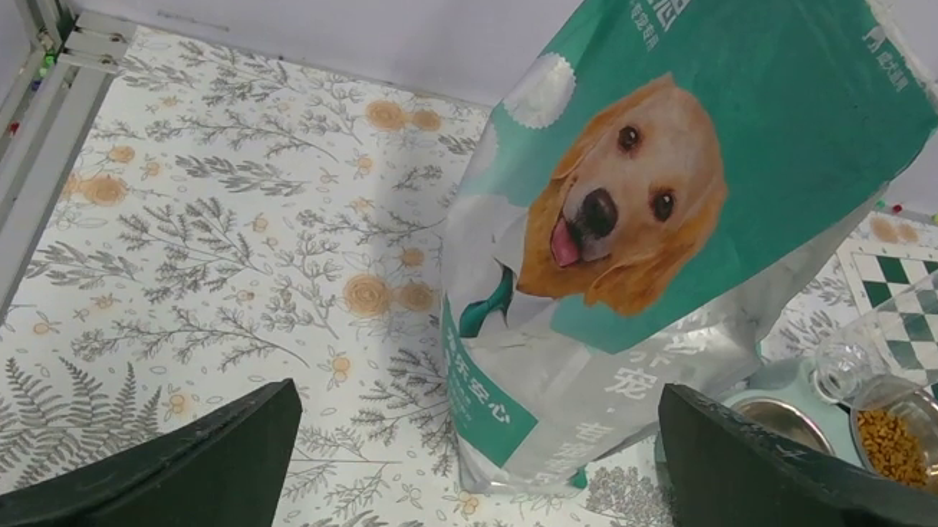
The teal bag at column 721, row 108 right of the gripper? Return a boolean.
true
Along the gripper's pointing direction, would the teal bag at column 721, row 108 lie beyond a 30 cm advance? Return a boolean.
false
